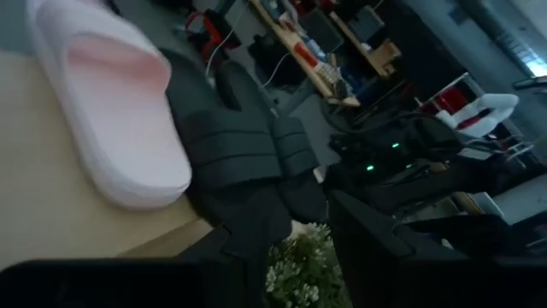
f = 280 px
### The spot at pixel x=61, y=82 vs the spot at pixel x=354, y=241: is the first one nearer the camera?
nope

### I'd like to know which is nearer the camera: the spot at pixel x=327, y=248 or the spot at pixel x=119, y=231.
the spot at pixel x=119, y=231

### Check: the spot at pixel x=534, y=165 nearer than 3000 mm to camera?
nope

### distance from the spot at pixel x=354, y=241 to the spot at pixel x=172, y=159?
approximately 205 mm

